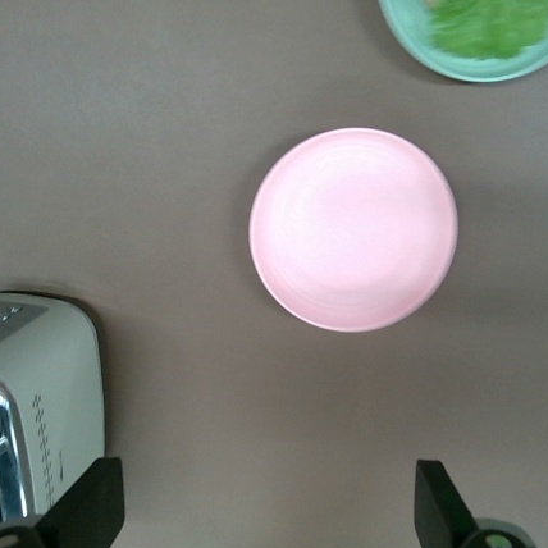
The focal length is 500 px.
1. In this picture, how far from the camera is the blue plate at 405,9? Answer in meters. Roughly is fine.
roughly 0.43 m
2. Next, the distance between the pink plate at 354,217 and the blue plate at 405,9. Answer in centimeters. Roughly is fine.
roughly 19 cm
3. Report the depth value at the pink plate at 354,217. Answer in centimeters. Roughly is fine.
roughly 50 cm
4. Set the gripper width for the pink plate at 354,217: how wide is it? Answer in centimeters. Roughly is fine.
roughly 20 cm
